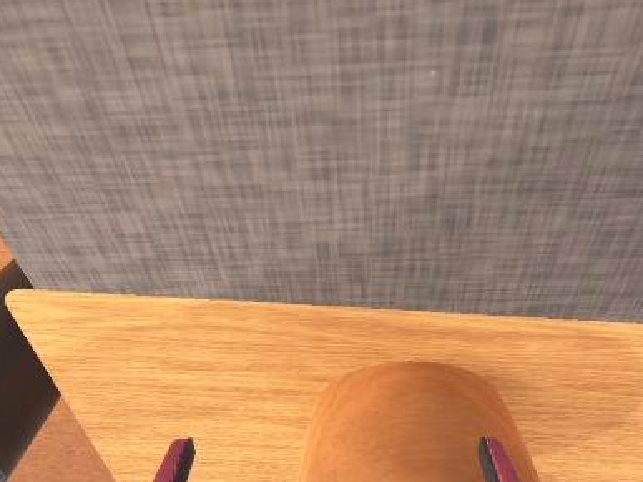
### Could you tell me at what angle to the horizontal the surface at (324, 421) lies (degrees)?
83

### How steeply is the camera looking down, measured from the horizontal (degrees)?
52

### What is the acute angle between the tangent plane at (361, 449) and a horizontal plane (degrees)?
88

